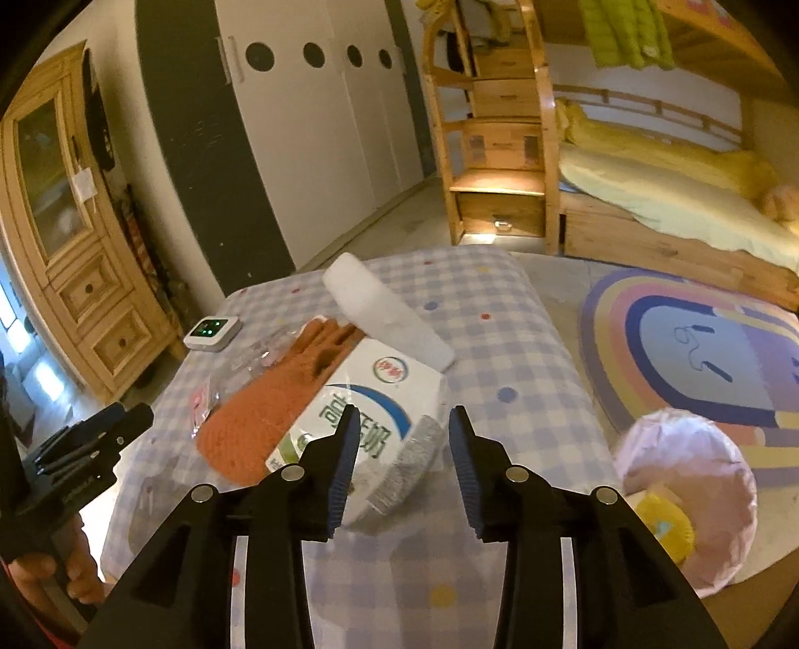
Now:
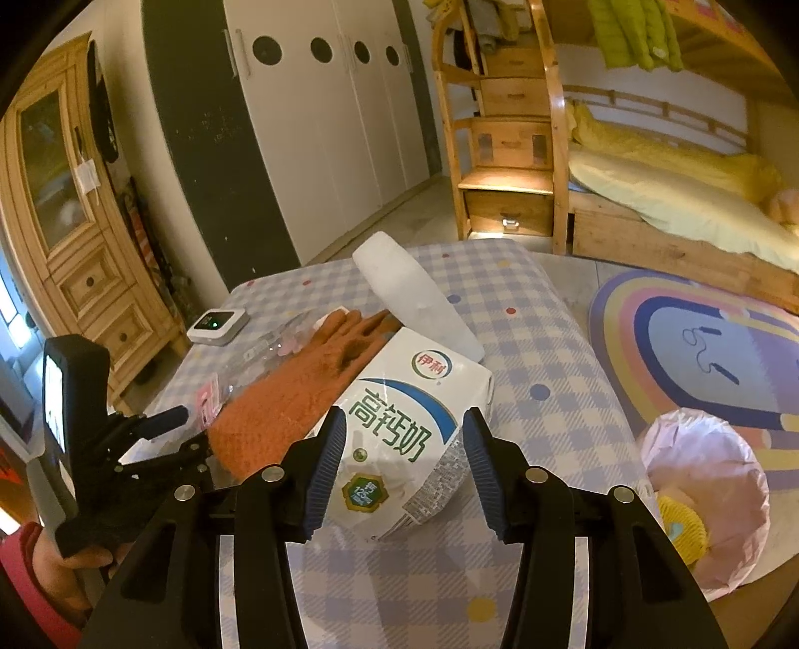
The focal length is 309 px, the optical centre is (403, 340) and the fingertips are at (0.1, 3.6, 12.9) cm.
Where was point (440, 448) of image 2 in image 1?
[398, 445]
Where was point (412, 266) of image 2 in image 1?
[377, 285]
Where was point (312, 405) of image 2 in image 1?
[289, 409]
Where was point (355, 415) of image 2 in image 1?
[325, 417]
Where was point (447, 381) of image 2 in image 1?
[404, 385]
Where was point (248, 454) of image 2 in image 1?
[233, 455]
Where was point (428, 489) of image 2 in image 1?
[389, 482]
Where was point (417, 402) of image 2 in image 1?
[378, 404]
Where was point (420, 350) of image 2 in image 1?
[380, 357]
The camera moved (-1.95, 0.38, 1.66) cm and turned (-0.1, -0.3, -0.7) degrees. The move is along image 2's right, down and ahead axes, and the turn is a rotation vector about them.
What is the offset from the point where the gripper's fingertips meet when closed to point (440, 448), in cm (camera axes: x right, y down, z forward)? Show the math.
Same point in image 1: (398, 445)
Lens distortion: small
With the camera's turn undone = (398, 445) rotated by (0.1, 0.3, 0.7) degrees = (398, 444)
Disparity in x = 398 - 440 = -42 px
Pixels from centre = 398 - 403 = -5 px
Depth = (focal length * move right - pixels from centre * move ahead) / disparity = (309 * (-1.95) - (-5) * 1.66) / (-42) = (-602.55 - (-8.3)) / (-42) = -594.25 / (-42) = 14.1 cm
Right of the camera ~ 1.8 cm
Down from the camera ~ 5.2 cm
Offset = (right, down, depth) - fingertips = (1.8, 5.2, 14.1) - (0.1, 3.6, 12.9) = (1.7, 1.6, 1.2) cm
If I closed now, would that point be between the fingertips? no
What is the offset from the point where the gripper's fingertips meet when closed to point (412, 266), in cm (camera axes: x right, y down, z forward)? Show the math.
Same point in image 1: (377, 285)
Lens distortion: small
With the camera's turn undone = (377, 285) rotated by (0.1, 0.3, 0.7) degrees = (379, 284)
Disparity in x = 379 - 412 = -33 px
Pixels from centre = 379 - 403 = -24 px
Depth = (focal length * move right - pixels from centre * move ahead) / disparity = (309 * (-1.95) - (-24) * 1.66) / (-33) = (-602.55 - (-39.84)) / (-33) = -562.71 / (-33) = 17.1 cm
Right of the camera = (x - centre x) * depth / focal length = (412 - 403) * 17.1 / 309 = 0.5 cm
Down from the camera = (y - centre y) * depth / focal length = (266 - 340) * 17.1 / 309 = -4.1 cm
Offset = (right, down, depth) - fingertips = (0.5, -4.1, 17.1) - (0.1, 3.6, 12.9) = (0.4, -7.7, 4.2) cm
If I closed now, would that point be between the fingertips? no
